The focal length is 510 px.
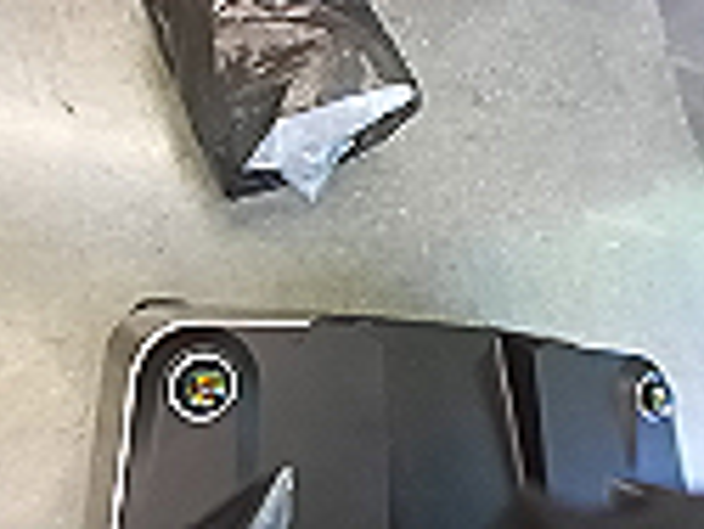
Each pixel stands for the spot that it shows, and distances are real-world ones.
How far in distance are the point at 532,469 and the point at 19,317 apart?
0.635 m

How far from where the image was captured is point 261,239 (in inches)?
29.78

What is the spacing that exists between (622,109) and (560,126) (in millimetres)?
208

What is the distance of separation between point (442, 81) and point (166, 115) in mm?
498

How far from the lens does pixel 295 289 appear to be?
0.767 metres

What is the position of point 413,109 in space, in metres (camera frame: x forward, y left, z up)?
(0.713, -0.087, 0.217)

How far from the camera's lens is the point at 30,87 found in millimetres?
672

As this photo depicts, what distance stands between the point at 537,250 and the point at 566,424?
1.587 ft

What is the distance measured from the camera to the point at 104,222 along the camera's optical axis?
0.681m

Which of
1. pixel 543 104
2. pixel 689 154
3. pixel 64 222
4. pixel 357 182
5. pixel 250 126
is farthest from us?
pixel 689 154

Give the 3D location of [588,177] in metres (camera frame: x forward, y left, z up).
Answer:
(1.076, -0.502, 0.186)

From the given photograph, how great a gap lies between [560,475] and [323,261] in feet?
1.415

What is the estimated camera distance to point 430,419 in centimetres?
55.1

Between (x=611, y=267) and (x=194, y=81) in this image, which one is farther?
(x=611, y=267)

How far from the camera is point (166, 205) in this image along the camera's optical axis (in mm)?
712

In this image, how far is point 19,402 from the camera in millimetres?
628

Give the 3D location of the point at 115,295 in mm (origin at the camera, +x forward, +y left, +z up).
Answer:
(675, 310, -41)

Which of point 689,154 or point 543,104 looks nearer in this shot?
point 543,104

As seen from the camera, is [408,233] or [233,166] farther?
[408,233]

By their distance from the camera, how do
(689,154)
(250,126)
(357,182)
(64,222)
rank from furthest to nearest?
(689,154)
(357,182)
(64,222)
(250,126)

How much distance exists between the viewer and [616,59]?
115.9cm

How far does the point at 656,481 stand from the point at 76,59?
3.015 feet

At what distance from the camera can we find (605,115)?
44.06 inches
